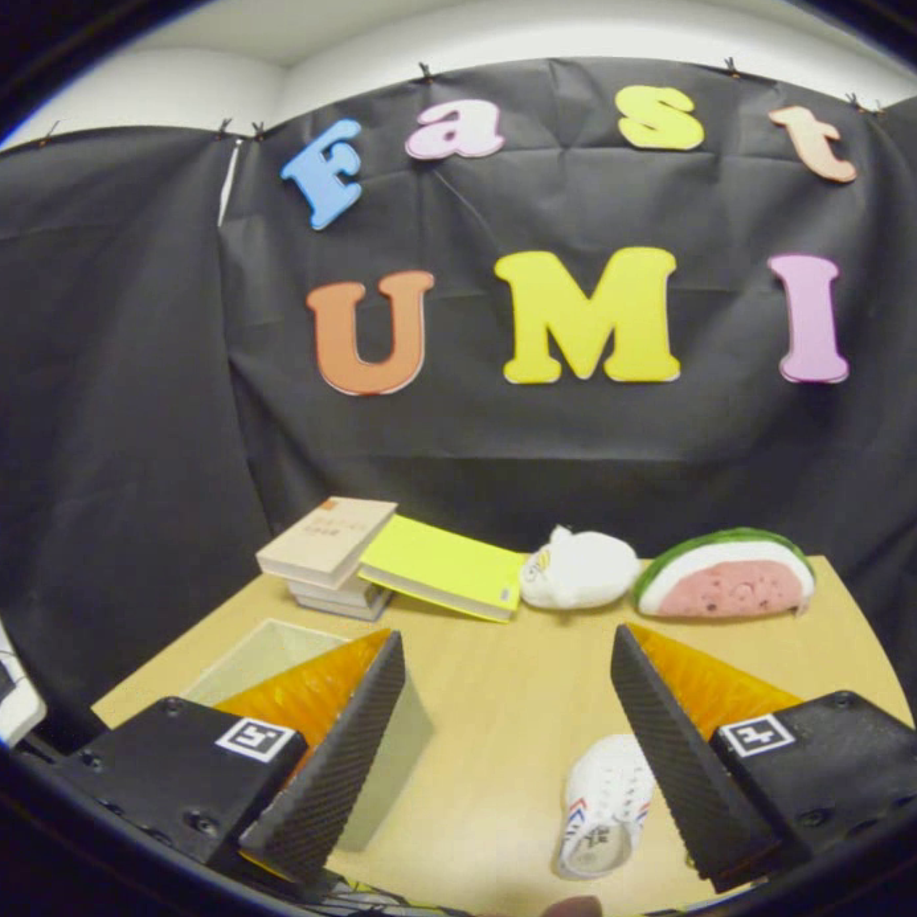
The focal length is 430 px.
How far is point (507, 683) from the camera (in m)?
0.500
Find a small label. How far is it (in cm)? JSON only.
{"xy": [757, 735], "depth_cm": 6.1}
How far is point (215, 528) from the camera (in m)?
0.956
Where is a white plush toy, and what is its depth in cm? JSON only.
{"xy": [581, 569], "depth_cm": 63.6}
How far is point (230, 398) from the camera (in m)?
1.008
